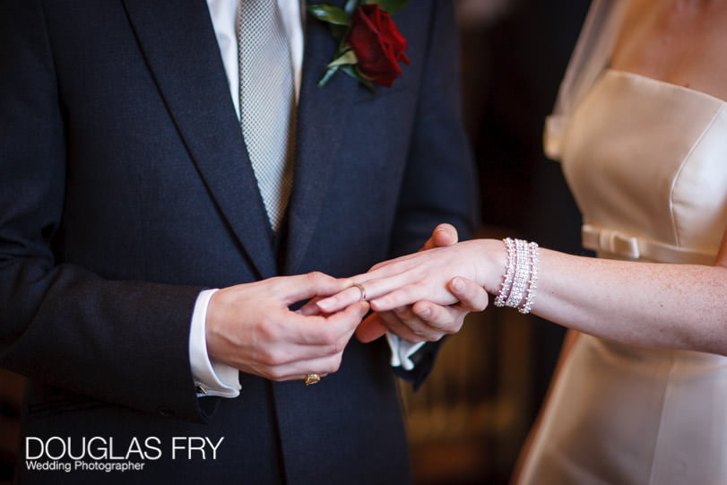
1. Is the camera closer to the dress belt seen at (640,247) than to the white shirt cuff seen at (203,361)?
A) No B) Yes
A
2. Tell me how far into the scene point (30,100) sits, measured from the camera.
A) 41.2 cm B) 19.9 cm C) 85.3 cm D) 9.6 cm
C
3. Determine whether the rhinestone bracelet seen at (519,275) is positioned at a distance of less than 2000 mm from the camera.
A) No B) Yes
B
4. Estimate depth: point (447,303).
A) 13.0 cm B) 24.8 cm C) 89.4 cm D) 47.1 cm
C
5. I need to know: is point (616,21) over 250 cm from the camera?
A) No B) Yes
A
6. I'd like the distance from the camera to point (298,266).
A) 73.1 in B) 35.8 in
B
